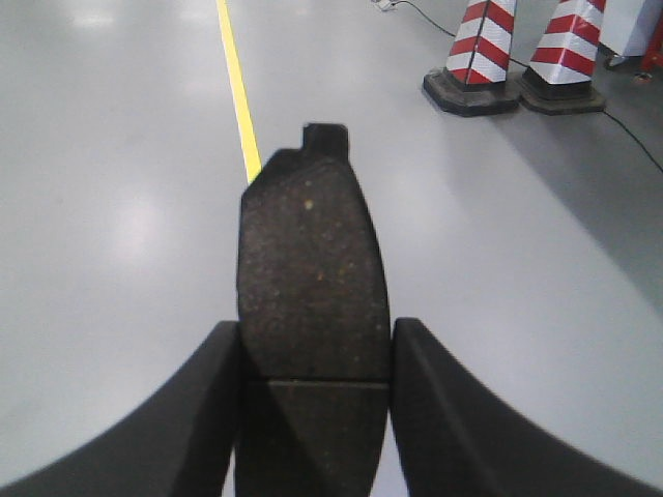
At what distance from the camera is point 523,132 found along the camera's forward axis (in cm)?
208.8

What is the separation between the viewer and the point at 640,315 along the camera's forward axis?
1.391 m

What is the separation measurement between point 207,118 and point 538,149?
4.293 feet

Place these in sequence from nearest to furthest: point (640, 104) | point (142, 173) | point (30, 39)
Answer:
1. point (142, 173)
2. point (640, 104)
3. point (30, 39)

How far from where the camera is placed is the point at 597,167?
6.297ft

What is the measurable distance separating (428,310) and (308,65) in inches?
60.10

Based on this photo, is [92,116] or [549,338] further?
[92,116]

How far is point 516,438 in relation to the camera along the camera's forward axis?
0.083m

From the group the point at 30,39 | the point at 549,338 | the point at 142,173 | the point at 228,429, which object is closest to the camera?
the point at 228,429

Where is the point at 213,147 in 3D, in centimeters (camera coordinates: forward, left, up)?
(190.1, 39.1, 29.7)

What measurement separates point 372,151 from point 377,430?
1.848 metres

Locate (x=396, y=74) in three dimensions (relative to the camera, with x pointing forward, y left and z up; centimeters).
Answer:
(243.8, -37.0, 73.2)

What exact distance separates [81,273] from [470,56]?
1665 mm

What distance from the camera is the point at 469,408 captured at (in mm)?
92

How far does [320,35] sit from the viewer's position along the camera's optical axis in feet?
8.982

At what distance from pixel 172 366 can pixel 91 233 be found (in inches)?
22.39

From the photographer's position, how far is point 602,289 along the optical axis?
145.4 centimetres

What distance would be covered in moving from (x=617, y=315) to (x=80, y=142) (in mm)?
1853

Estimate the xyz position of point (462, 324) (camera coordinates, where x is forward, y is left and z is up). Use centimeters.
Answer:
(133.9, -37.6, -25.6)

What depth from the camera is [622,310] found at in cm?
140.0

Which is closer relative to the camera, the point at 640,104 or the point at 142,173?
the point at 142,173

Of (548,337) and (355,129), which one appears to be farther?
(355,129)

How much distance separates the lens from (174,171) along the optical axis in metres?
1.781
